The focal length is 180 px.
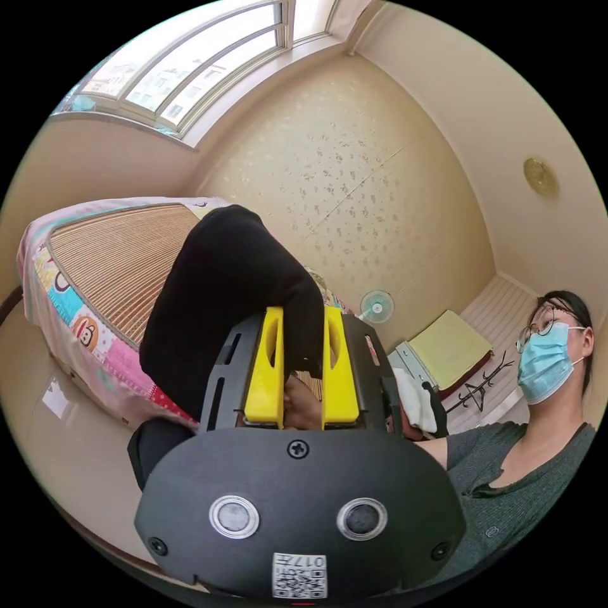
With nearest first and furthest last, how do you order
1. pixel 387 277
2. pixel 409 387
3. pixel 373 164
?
1. pixel 409 387
2. pixel 373 164
3. pixel 387 277

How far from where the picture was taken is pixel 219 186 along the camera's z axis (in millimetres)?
1399

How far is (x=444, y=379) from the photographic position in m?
1.77

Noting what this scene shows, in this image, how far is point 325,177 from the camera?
1448mm

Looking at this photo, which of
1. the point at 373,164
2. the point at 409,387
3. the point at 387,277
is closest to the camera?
the point at 409,387

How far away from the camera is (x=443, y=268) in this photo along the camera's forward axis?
1.93 metres

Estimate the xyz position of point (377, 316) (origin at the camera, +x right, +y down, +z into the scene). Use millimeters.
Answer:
(765, 72, 1855)

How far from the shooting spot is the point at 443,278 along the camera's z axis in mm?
2002

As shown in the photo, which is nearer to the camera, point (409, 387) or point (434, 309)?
point (409, 387)

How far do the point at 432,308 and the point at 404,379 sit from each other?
1.92m

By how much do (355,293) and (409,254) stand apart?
0.81 m

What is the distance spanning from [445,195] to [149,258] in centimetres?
269.5

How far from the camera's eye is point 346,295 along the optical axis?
2.06 m

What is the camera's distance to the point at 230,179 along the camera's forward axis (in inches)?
54.34

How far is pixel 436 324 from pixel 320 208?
2.32 m

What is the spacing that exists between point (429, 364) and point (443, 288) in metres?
1.07

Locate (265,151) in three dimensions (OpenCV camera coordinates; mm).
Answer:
(-397, -1510, 1278)

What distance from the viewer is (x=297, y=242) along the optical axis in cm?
175.2

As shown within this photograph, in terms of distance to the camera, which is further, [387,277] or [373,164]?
[387,277]

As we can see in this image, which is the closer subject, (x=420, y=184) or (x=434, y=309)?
(x=420, y=184)

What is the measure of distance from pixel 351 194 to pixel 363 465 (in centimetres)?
196.4

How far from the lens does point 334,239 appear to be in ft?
5.75

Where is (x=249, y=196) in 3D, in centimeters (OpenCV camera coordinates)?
(-56.1, -111.4, 148.8)
